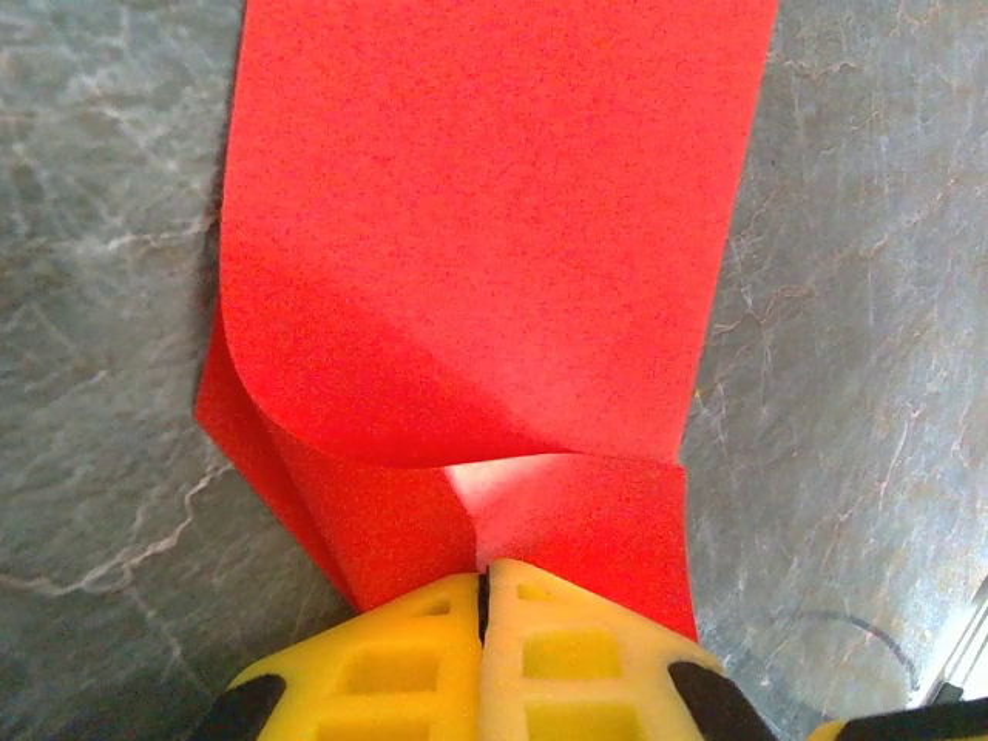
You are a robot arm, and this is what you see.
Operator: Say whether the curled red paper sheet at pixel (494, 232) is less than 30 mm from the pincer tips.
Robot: No
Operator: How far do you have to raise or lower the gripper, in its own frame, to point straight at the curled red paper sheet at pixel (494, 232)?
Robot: Up: 52 mm
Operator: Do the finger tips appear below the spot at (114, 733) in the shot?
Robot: No
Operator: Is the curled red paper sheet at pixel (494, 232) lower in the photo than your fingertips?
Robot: No
